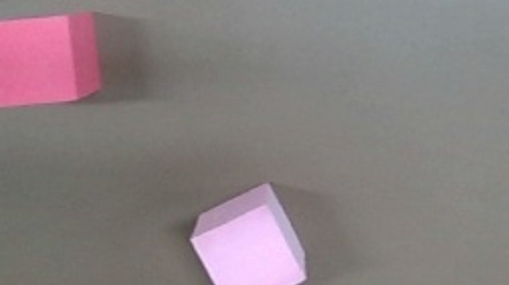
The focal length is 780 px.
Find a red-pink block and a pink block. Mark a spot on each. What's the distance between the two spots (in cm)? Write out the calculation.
Red-pink block: pixel (43, 59), depth ≈ 53.4 cm
Pink block: pixel (245, 241), depth ≈ 54.6 cm
Offset across the image ≈ 18.7 cm
Depth offset = 54.6 - 53.4 = 1.2 cm
Distance = √(offset across the image² + depth offset²) = √(18.7² + 1.2²) = 18.7 cm
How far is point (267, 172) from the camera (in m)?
0.603
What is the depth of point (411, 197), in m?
0.605
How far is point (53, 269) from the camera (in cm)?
60.8
